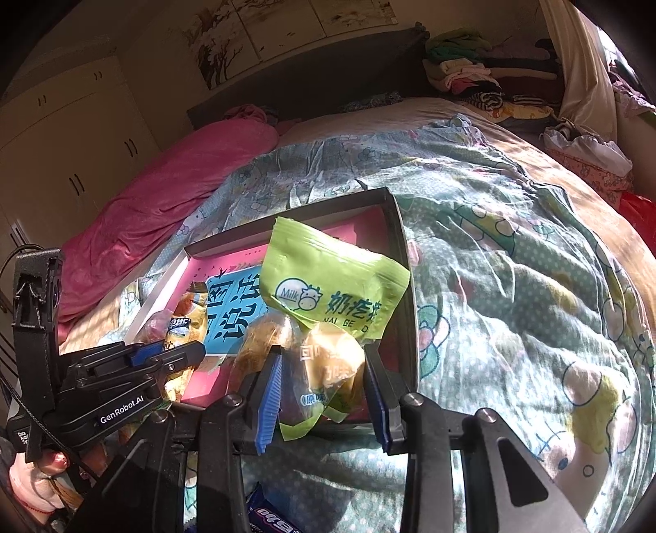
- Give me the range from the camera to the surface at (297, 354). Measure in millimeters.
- Roughly 110 millimeters.
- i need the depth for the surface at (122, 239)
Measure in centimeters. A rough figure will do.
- That's 51 centimeters.
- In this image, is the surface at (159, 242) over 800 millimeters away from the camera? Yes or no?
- no
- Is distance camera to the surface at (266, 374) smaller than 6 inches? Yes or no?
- yes
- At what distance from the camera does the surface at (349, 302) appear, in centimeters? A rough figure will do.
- That's 12 centimeters.
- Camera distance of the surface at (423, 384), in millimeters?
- Around 132 millimeters.
